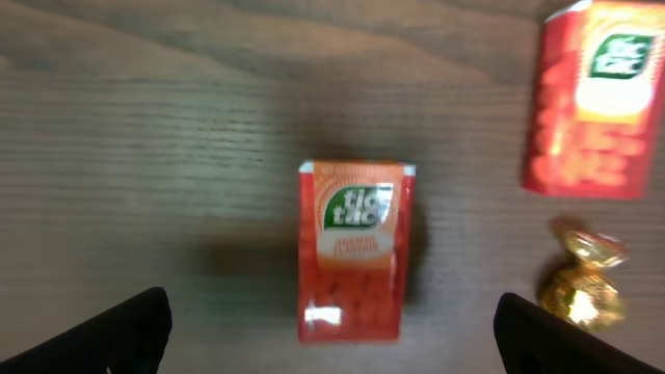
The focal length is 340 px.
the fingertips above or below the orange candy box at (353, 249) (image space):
Below.
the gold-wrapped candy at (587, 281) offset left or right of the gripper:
96 mm to the right.
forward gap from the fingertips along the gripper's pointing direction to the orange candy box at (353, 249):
17 mm.
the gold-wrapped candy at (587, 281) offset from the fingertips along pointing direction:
32 mm.
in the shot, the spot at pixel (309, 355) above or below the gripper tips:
Below.
